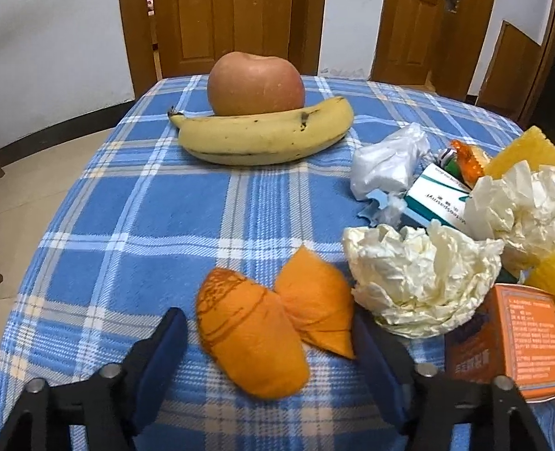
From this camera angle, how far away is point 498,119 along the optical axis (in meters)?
0.319

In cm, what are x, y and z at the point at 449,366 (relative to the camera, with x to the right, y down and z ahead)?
(8.1, 6.4, 10.3)

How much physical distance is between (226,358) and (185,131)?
151 millimetres

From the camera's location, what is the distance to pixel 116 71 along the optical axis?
3.599 feet

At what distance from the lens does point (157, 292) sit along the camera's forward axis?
12.8cm

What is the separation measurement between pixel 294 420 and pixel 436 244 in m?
0.089

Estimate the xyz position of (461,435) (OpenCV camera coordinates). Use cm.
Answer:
(8.5, 9.4, 8.3)

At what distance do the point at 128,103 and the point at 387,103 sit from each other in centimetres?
140.6

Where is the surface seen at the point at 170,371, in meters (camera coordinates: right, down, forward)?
(-0.039, 0.053, 0.089)

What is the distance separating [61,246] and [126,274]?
2.32 inches

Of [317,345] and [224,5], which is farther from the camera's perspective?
[224,5]

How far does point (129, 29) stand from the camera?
0.974 metres

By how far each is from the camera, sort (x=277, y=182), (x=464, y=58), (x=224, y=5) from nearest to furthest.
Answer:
1. (x=277, y=182)
2. (x=224, y=5)
3. (x=464, y=58)

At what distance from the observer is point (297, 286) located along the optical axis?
118 millimetres

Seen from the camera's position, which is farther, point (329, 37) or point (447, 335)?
point (329, 37)

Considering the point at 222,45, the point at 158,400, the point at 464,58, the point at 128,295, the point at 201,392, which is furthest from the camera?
the point at 464,58

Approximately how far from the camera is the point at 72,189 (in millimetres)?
177

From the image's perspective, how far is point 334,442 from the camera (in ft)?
0.286

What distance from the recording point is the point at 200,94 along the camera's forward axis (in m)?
0.279

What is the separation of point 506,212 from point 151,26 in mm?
1886

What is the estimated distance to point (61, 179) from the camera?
1043 mm

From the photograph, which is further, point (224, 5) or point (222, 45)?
point (222, 45)

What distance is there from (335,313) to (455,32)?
2512 mm
